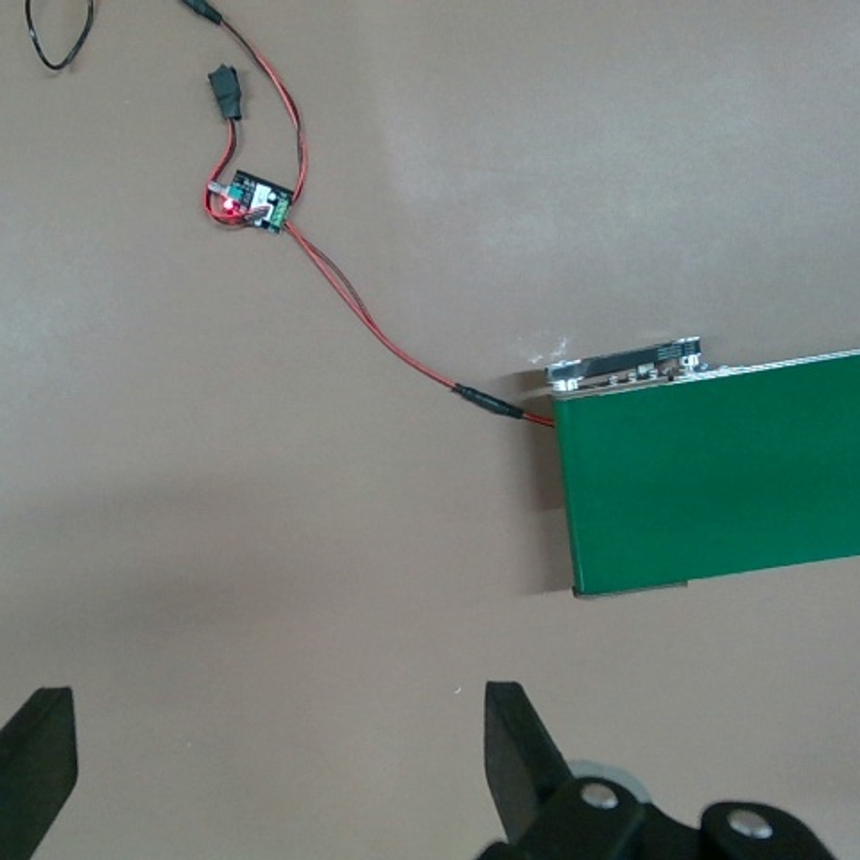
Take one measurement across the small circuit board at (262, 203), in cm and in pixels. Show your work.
Actual size ≈ 5.1 cm
Edges: (227, 188), (286, 214)
Apparent size = sqrt((286 - 227)^2 + (214 - 188)^2) = 64 px
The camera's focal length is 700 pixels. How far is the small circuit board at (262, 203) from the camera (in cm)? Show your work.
Depth = focal length * actual size / apparent size = 700 * 5.1 / 64 = 55.8 cm
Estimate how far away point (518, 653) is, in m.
0.603
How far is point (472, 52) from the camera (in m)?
0.531
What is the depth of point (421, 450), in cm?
58.0
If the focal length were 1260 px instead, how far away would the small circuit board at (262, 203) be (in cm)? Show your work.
Depth = focal length * actual size / apparent size = 1260 * 5.1 / 64 = 100.4 cm
